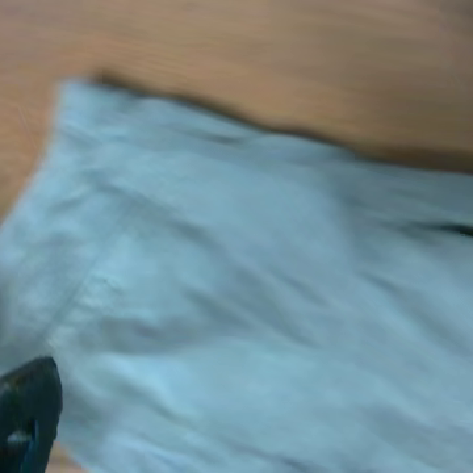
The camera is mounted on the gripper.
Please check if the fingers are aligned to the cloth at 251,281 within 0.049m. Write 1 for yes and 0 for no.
0

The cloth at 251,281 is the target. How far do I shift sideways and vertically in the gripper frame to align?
left: 0.012m, down: 0.086m

